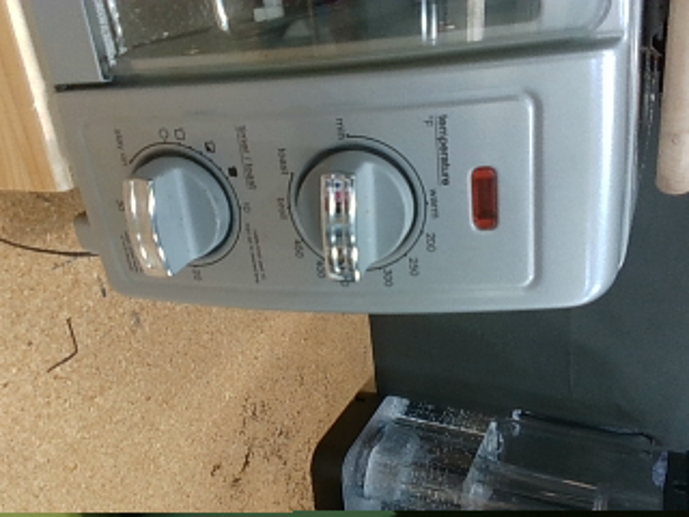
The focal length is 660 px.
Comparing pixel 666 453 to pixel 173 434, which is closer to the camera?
pixel 173 434

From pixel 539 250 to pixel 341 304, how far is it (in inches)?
2.58

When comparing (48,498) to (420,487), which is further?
(420,487)

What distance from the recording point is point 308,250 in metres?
0.21

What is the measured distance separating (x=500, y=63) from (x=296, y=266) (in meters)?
0.09

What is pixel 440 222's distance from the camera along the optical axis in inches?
7.83

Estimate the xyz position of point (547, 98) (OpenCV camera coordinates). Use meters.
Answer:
(0.052, -0.043, 0.179)

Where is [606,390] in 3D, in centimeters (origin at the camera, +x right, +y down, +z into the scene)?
(21.9, 11.8, 57.9)

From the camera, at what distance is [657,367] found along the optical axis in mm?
546

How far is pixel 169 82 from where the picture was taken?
0.21 meters

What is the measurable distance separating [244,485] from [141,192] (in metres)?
0.33

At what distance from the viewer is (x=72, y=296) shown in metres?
0.33

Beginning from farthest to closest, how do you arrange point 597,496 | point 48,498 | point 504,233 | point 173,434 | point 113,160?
point 597,496 → point 173,434 → point 48,498 → point 113,160 → point 504,233

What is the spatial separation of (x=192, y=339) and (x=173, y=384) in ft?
0.10

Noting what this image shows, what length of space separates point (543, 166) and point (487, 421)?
1.499 feet

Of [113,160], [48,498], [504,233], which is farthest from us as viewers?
[48,498]

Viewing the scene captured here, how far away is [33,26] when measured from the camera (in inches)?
8.32

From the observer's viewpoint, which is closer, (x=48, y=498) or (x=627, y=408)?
(x=48, y=498)

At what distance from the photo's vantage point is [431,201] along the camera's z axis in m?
0.20

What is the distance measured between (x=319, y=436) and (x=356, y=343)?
9.8cm

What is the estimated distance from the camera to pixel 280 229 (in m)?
0.21

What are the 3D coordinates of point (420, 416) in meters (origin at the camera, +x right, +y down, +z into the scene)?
(0.062, 0.152, 0.621)

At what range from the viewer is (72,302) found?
1.067 feet
